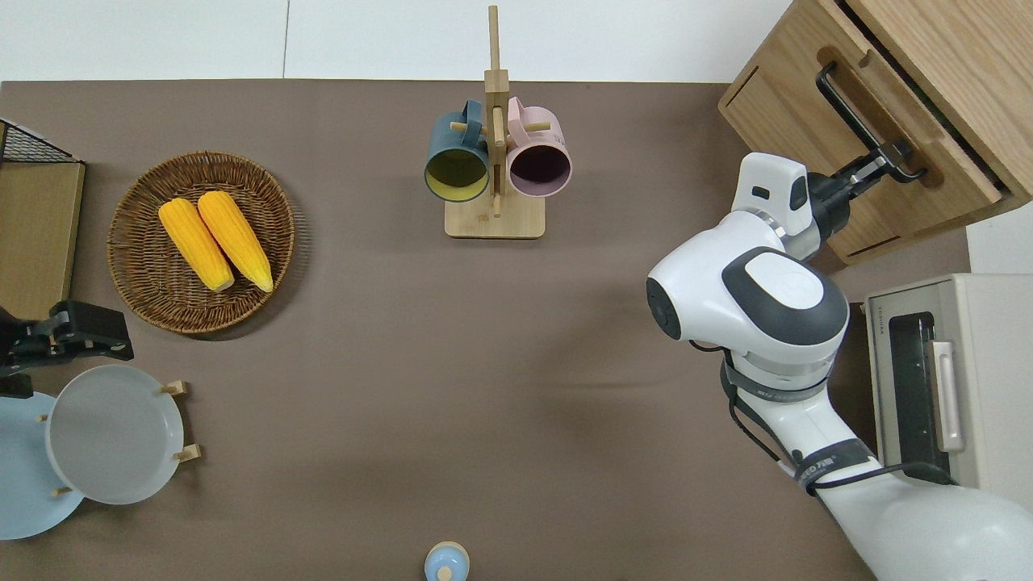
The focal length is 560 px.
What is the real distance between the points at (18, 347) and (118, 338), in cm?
6.3
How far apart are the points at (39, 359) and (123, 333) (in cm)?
5.7
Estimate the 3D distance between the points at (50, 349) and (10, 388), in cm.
8.8
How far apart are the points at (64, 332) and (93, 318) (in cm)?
2.7
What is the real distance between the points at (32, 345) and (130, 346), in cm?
8.8
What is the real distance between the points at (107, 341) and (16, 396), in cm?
11.8
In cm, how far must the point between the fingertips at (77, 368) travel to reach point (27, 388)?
4.2
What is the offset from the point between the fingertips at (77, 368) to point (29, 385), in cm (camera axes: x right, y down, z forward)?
-3.9, 1.5, -0.6
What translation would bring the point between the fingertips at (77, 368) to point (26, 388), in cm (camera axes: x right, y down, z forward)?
-3.8, 1.7, -1.1
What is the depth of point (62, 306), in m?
0.429
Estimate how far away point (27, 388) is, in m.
0.508
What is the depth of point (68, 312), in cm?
43.0
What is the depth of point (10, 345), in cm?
40.5
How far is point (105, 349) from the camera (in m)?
0.478
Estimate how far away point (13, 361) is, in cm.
42.6
